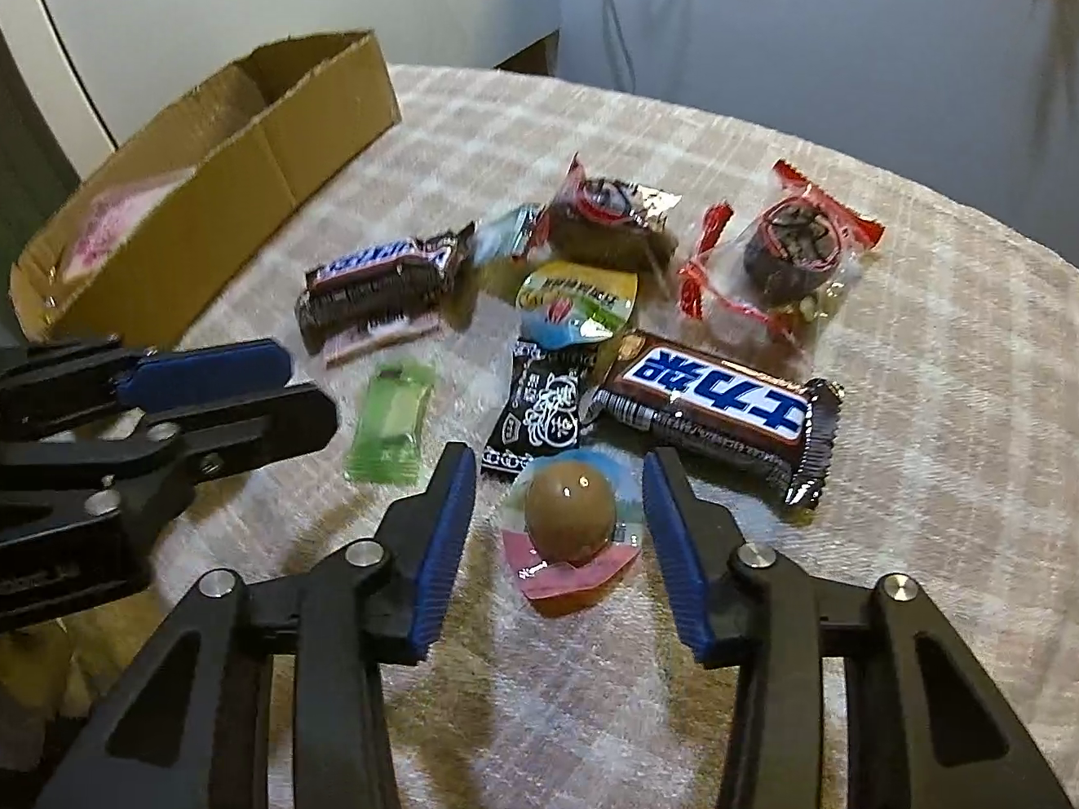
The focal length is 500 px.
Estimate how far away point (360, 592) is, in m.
0.068
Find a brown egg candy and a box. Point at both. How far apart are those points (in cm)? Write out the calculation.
Brown egg candy: at (571, 514), depth ≈ 12.4 cm
Box: at (267, 130), depth ≈ 20.7 cm
Offset in the image plane ≈ 20.8 cm
Depth offset = 20.7 - 12.4 = 8.3 cm
Distance = sqrt(offset in the image plane^2 + depth offset^2) = sqrt(20.8^2 + 8.3^2) = 22.4 cm
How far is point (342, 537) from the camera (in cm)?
14.0
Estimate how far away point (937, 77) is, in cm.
41.5
